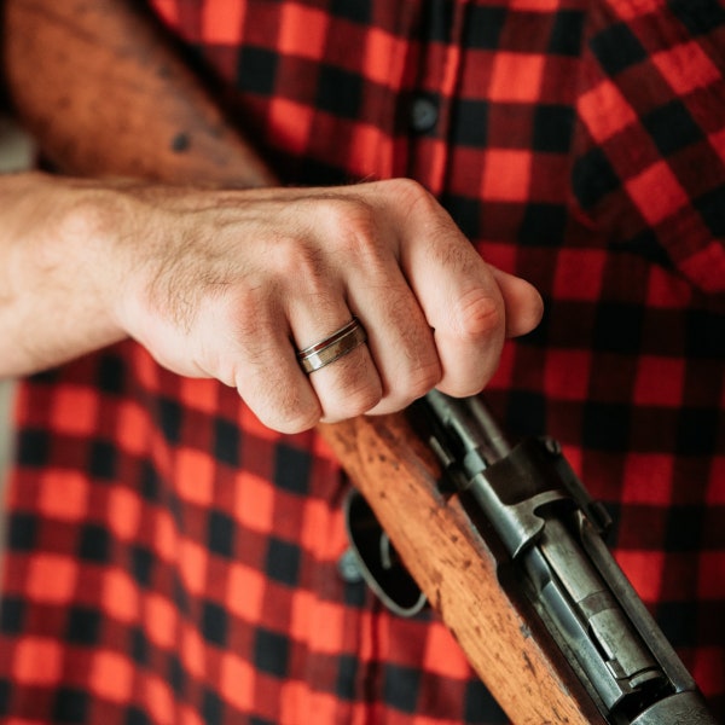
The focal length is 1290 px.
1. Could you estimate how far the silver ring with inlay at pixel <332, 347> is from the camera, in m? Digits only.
0.373
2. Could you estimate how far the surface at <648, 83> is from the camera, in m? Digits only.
0.473
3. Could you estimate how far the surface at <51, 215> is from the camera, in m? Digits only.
0.446
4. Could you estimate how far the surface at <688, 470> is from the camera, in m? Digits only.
0.495
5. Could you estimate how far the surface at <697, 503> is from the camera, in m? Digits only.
0.496
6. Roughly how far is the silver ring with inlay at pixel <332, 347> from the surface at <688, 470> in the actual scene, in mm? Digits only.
186
